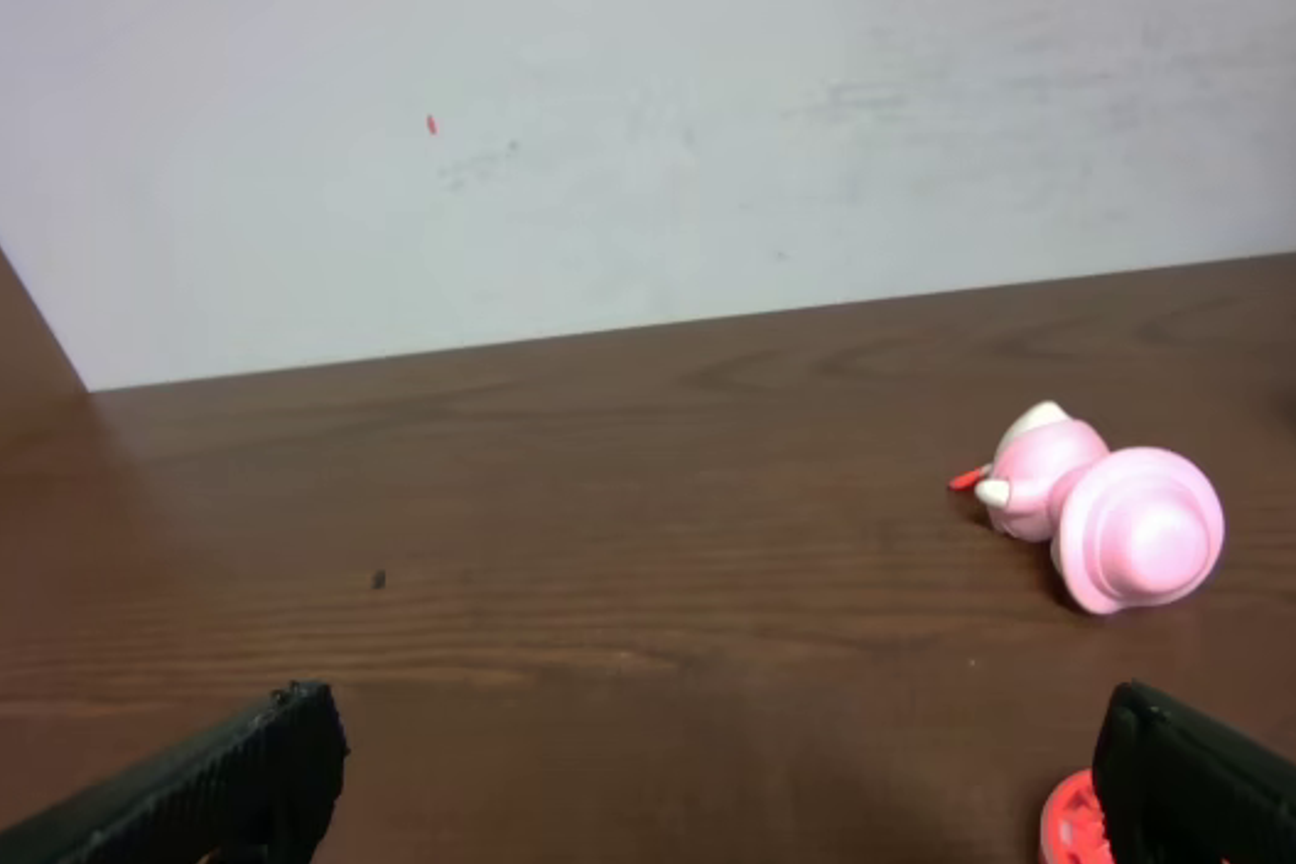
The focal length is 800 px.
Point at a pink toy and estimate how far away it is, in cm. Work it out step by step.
Pixel: (1127, 511)
Endpoints: (1014, 422), (1195, 588)
Apparent span = sqrt((1195 - 1014)^2 + (588 - 422)^2) = 246 px
Physical span ≈ 9.7 cm
Distance = focal length * physical span / apparent span = 800 * 9.7 / 246 = 31.5 cm
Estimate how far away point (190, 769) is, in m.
0.070
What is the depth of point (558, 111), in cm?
54.0
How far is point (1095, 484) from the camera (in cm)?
30.2
